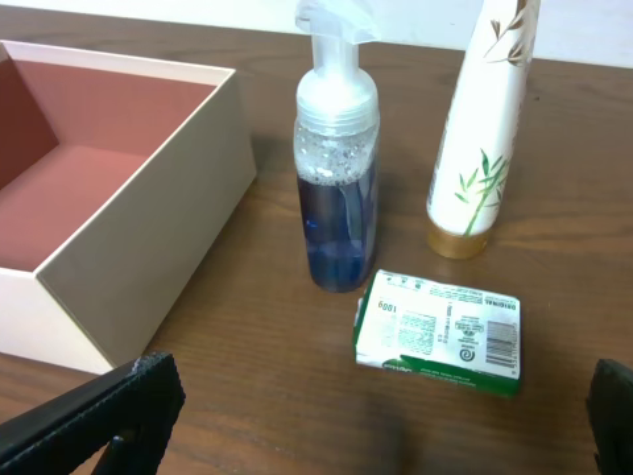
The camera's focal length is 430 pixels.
Suppose a robot drags the green-and-white packet at <438, 330> a little to the right. Relative to the image, is that toward the centre or away from the centre?
away from the centre

If y increases upward from the bottom of the image, is the y of the green-and-white packet at <438, 330> minus the y of the white printed tube negative or positive?
negative

